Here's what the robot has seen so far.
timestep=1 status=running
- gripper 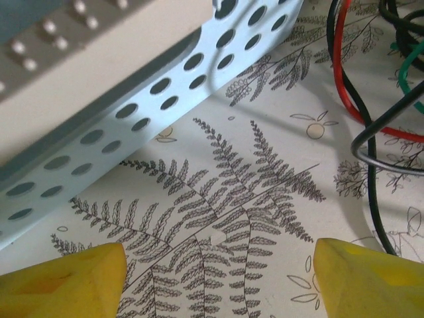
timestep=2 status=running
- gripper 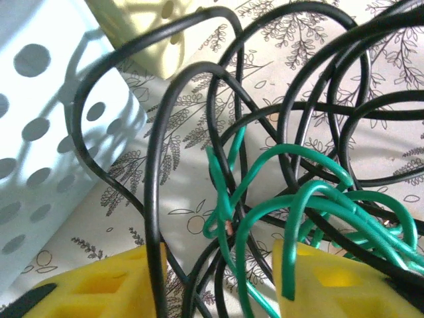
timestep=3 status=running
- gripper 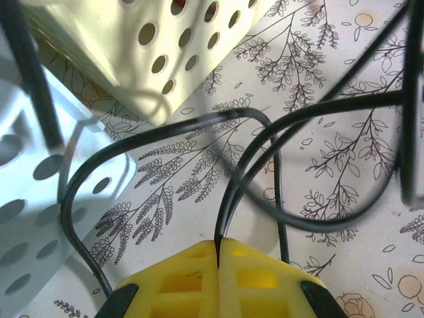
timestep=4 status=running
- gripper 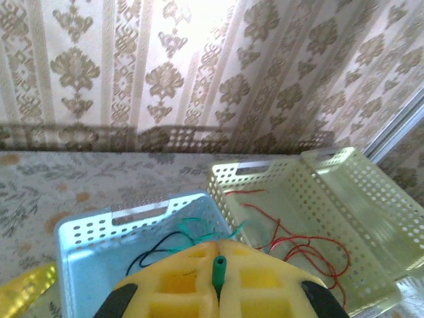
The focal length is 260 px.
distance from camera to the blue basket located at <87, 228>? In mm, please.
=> about 324 millimetres
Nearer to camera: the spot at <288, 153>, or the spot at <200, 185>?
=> the spot at <200, 185>
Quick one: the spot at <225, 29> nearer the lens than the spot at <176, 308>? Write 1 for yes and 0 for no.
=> 0
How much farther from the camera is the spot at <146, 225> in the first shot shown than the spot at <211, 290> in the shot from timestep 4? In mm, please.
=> 58 millimetres
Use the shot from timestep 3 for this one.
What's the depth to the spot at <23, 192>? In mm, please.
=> about 64 millimetres
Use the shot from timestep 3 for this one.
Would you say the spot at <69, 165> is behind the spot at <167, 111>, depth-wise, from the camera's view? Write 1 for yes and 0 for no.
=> 0
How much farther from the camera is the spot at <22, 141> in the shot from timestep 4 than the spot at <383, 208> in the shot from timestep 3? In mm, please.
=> 348 millimetres
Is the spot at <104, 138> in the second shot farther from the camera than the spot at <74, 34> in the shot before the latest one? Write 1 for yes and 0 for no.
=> 1
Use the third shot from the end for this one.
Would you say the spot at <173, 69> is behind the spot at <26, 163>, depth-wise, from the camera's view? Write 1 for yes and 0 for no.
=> 1
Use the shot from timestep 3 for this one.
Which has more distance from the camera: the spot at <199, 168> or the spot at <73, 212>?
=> the spot at <199, 168>
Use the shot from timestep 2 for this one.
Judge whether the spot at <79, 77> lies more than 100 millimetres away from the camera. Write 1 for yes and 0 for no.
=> 0
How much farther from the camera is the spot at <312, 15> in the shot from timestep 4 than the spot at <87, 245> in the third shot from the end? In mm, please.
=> 336 millimetres
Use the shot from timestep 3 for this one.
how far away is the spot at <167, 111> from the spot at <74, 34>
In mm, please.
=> about 64 millimetres
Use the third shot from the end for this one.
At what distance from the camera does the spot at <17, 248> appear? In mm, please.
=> about 96 millimetres
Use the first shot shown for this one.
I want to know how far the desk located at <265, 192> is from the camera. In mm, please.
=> about 118 millimetres
